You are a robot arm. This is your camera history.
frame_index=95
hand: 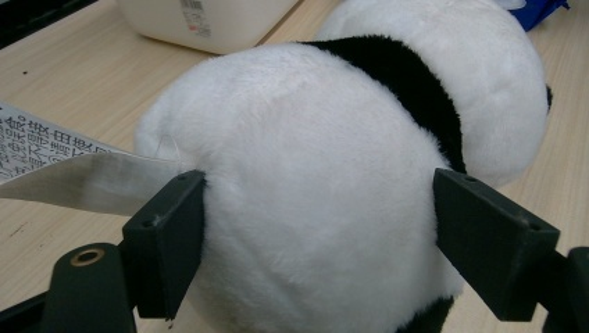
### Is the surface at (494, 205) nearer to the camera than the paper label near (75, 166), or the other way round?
The surface at (494, 205)

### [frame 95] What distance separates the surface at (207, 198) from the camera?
0.084m

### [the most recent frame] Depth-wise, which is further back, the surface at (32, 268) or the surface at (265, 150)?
The surface at (32, 268)

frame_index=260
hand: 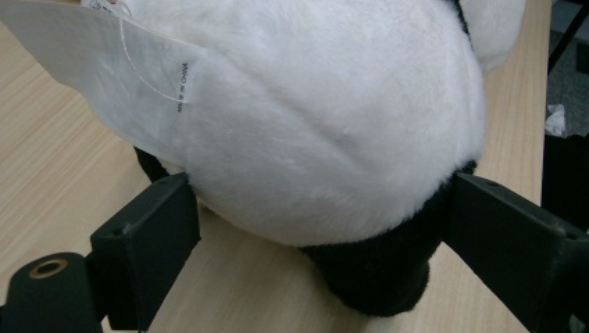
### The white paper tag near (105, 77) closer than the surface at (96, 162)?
Yes

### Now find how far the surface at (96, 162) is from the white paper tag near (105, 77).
0.129m

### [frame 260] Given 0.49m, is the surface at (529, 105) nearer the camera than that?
Yes

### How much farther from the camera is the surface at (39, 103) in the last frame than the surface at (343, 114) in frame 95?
0.128m

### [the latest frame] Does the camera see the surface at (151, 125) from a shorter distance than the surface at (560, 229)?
No

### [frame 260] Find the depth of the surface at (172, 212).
0.075m

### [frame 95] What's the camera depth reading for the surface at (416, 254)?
0.088m

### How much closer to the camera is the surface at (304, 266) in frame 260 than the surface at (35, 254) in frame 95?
0.037m

